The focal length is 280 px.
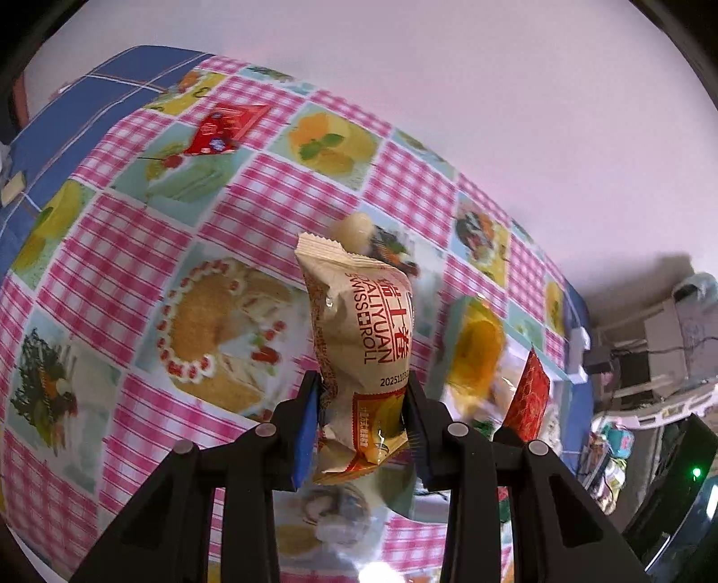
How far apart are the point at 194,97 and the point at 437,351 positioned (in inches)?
16.68

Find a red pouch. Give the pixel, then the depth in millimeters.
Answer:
[225,127], 183 millimeters

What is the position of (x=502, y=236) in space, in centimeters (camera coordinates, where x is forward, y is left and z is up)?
(37.9, -22.6, 11.3)

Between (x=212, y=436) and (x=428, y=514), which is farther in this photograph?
(x=428, y=514)

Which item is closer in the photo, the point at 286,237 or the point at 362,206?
the point at 286,237

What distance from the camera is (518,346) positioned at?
1.030ft

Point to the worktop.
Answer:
[111,278]

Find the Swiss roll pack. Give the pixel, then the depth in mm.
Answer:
(359, 349), 93 mm

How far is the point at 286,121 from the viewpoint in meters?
0.265

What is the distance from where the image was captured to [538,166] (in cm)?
31.8

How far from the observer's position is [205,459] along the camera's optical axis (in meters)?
0.066

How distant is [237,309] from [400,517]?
23.2 centimetres

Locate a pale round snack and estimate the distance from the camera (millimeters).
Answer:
[356, 228], 225 millimeters

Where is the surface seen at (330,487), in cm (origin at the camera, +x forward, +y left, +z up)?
(18.4, 2.2, -14.2)

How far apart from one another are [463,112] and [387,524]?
0.492 metres

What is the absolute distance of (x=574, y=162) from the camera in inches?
11.13

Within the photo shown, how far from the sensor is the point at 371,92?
30.0 centimetres

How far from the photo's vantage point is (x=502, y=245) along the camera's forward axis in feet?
1.227

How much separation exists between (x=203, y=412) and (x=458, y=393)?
22.4 centimetres

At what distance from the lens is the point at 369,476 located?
201 mm

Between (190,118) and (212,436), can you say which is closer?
(212,436)
